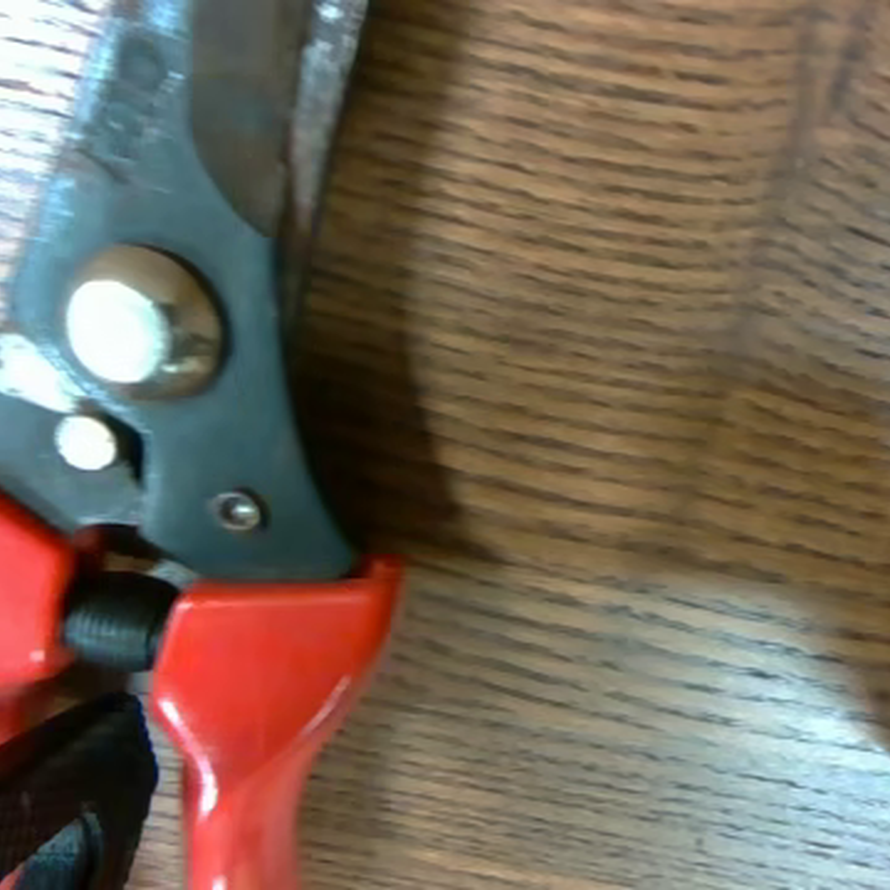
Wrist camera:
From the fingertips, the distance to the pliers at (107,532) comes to 52 millimeters.
